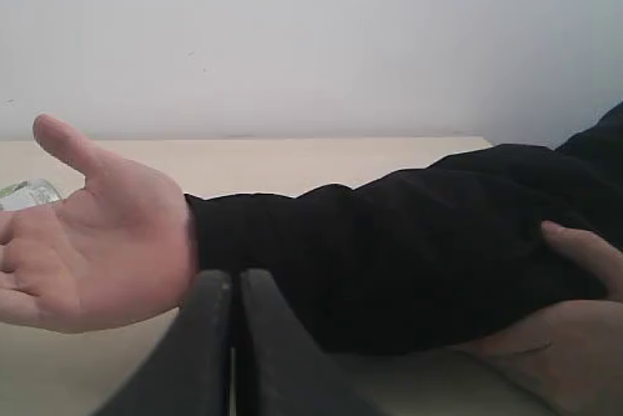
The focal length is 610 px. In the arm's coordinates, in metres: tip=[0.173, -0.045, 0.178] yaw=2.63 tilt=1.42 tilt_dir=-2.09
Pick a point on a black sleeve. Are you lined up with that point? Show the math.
Black sleeve: pixel (421, 251)
Spot straight below the gripper: below the picture
Error right in the picture ≈ 0.103 m
Error up in the picture ≈ 0.163 m
Picture right, in the arm's axes = (cos(yaw), sin(yaw)) = (cos(2.63), sin(2.63)) = (-0.872, 0.490)
Picture up, in the arm's axes = (-sin(yaw), cos(yaw)) = (-0.490, -0.872)
Move = error right × picture right + error up × picture up = 0.103 × (-0.872, 0.490) + 0.163 × (-0.490, -0.872) = (-0.170, -0.092) m
Target = tip + move = (0.173, -0.045) + (-0.170, -0.092) = (0.003, -0.137) m
Distance to move = √((-0.170)² + (-0.092)²) = 0.193 m
Lined up (within 0.02 m)? 0.193 ≥ 0.02, so no
